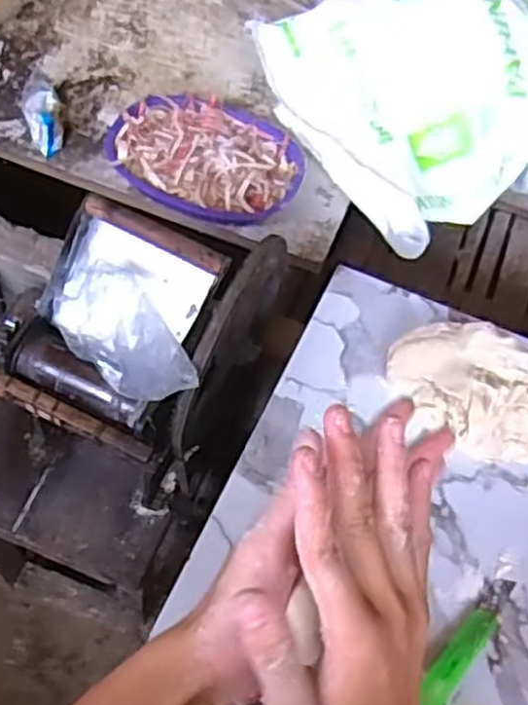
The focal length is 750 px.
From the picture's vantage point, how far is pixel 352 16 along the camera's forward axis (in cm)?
126.8

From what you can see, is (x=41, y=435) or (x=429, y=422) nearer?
(x=429, y=422)

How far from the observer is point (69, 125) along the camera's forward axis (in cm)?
128.7

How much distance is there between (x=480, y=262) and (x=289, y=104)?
0.502 metres

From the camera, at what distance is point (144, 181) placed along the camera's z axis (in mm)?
1175

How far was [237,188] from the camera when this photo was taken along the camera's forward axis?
45.36 inches

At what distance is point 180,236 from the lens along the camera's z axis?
79.9 centimetres

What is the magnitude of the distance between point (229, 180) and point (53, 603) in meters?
0.801

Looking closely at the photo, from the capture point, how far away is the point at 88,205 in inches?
31.60

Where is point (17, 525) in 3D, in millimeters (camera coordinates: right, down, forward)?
(-315, 221, 929)

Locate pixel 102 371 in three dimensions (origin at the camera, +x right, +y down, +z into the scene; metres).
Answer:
(-0.168, 0.020, 0.771)

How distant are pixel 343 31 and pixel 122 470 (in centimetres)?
78.6

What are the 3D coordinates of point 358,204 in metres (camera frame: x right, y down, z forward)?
(0.149, -0.235, 1.262)

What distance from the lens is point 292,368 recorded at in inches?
33.44

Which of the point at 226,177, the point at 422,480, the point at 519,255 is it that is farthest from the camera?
the point at 519,255

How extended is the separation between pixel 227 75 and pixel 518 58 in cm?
49.2

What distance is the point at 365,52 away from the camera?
126.1cm

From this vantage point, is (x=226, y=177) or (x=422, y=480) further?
(x=226, y=177)

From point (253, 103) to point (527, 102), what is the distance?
45.8cm

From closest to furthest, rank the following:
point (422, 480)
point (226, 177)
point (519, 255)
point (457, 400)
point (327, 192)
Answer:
point (422, 480) < point (457, 400) < point (226, 177) < point (327, 192) < point (519, 255)

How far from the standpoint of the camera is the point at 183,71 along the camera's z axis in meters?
1.399

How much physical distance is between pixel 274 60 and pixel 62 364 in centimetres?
70.1

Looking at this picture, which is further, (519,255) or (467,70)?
(519,255)
